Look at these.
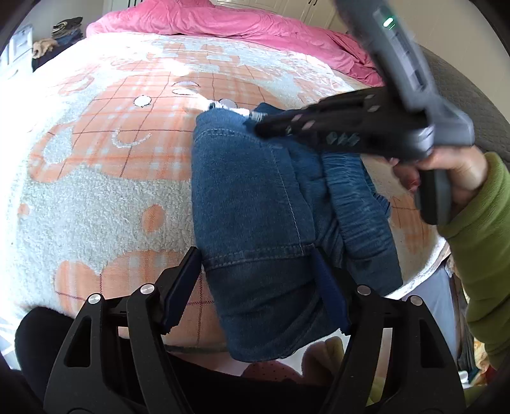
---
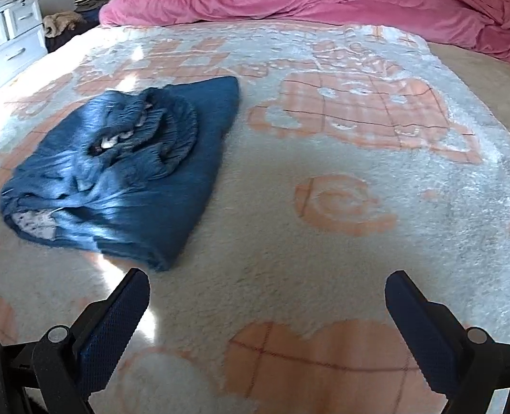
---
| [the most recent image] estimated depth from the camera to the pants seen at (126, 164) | 20 cm |
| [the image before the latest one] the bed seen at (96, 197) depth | 12 cm |
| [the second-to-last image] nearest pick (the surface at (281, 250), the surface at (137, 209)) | the surface at (281, 250) |
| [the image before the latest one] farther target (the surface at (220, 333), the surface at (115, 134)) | the surface at (115, 134) |
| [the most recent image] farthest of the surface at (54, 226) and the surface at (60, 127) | the surface at (60, 127) |
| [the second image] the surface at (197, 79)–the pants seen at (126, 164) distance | 24 cm |
